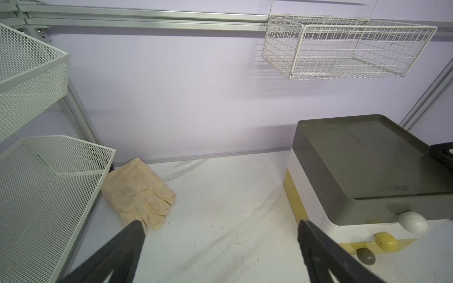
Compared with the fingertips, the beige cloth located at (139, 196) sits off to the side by 9.2 in left.
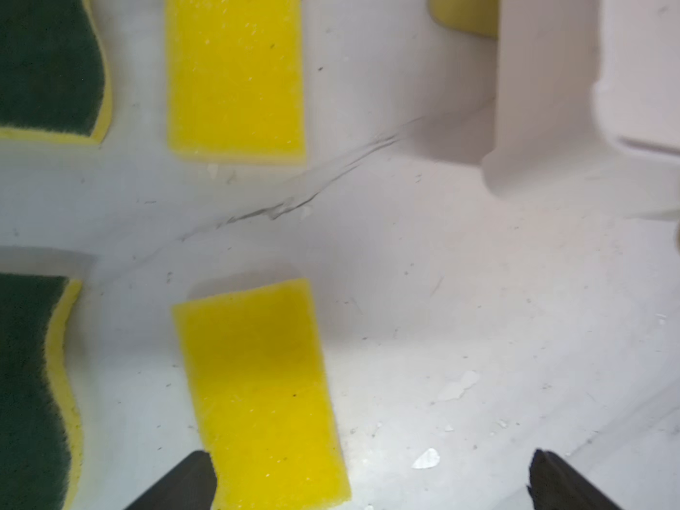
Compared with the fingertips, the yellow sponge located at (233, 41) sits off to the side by 3.0 in left.
